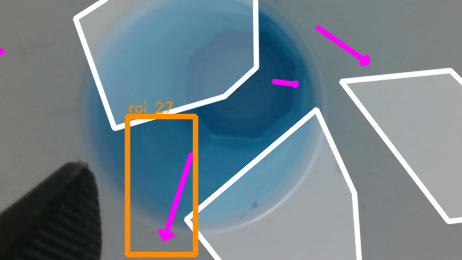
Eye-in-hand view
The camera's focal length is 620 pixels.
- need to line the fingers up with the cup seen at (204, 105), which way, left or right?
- Left.
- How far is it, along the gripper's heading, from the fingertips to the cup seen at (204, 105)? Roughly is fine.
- 14 cm.
